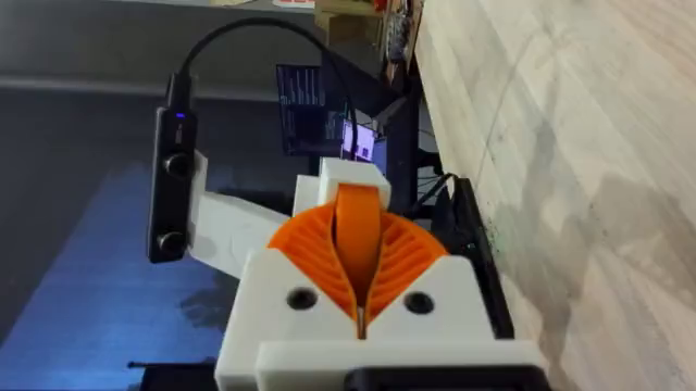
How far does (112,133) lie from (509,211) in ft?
10.138

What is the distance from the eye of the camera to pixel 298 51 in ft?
10.194

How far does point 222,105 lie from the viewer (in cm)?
330.4

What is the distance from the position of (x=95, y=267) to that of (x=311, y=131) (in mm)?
1423

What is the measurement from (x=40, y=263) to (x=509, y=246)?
2637 millimetres

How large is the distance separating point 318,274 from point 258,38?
3.196 metres

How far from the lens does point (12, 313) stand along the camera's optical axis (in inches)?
80.18

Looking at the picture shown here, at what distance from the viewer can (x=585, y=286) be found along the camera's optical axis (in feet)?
0.850

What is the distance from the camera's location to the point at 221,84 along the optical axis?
128.80 inches

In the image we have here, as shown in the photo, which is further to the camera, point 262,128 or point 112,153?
point 262,128

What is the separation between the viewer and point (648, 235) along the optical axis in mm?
211

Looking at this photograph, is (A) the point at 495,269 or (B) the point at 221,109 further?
(B) the point at 221,109

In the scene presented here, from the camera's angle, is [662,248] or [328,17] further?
[328,17]

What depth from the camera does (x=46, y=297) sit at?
2.093 metres

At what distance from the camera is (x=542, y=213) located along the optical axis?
1.038 ft

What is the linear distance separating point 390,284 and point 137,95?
344.3 cm

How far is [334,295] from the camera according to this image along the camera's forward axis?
0.466ft

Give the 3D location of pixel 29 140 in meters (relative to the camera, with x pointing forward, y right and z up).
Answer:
(2.672, -2.173, 0.333)

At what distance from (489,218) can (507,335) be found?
0.119 m

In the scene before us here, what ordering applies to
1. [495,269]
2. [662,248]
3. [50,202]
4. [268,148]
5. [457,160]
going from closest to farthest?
[662,248]
[495,269]
[457,160]
[50,202]
[268,148]

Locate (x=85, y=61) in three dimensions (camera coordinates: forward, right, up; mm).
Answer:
(2919, -1966, 948)

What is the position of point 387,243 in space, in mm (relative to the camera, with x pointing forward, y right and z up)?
(169, 15, -23)

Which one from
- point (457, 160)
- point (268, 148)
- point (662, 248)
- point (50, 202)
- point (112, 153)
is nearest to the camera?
point (662, 248)
